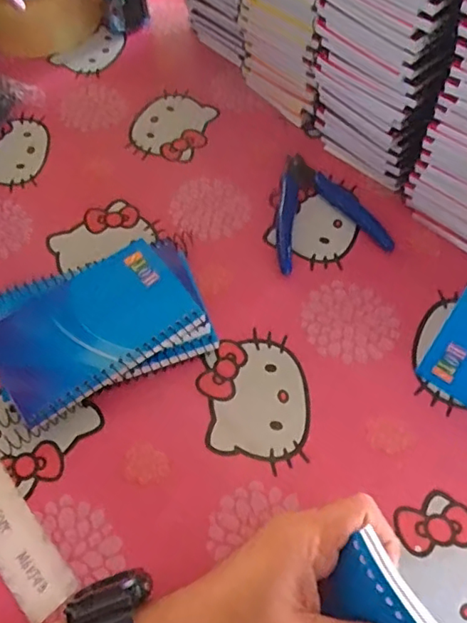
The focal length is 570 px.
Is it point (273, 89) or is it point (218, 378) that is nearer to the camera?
point (218, 378)

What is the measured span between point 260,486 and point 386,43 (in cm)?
29.9

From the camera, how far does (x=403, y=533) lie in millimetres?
325

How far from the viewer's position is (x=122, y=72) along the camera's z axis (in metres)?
0.559

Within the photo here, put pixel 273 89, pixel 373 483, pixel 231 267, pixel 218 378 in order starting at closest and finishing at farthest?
pixel 373 483 < pixel 218 378 < pixel 231 267 < pixel 273 89

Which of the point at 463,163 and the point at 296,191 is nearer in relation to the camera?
the point at 463,163

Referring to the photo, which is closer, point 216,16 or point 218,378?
point 218,378

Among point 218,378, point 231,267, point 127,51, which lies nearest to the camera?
point 218,378

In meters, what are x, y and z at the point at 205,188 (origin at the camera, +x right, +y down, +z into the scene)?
(-0.023, -0.102, 0.471)

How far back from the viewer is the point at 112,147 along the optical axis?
49.1cm

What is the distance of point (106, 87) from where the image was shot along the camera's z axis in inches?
21.41

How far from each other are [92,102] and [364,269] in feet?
0.982

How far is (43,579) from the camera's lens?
0.320 m

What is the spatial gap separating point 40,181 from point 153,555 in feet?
1.039

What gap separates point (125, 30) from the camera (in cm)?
58.4

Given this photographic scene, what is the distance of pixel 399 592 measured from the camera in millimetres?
246

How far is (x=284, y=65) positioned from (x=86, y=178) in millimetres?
196

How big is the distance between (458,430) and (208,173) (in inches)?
10.98

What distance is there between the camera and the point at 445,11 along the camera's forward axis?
1.127 feet

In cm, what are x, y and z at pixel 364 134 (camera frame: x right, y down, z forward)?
(10.4, -14.1, 45.3)

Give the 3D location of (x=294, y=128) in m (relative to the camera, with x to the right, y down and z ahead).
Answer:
(0.055, -0.165, 0.512)

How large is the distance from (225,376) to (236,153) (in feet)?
0.694

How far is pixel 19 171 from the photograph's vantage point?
19.12 inches
